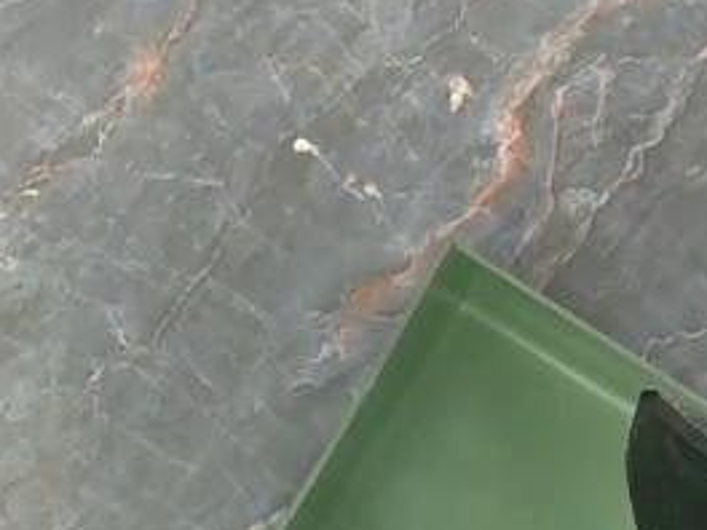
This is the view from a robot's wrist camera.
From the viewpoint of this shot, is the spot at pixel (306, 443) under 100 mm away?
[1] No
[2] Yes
[1]

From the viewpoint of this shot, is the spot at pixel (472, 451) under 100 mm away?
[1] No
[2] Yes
[1]

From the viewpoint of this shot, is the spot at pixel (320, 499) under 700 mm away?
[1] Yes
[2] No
[1]

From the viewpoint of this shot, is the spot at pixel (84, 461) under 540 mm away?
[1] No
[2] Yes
[2]

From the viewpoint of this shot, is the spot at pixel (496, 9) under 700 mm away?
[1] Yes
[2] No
[1]

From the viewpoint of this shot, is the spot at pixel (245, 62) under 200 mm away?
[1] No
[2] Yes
[1]

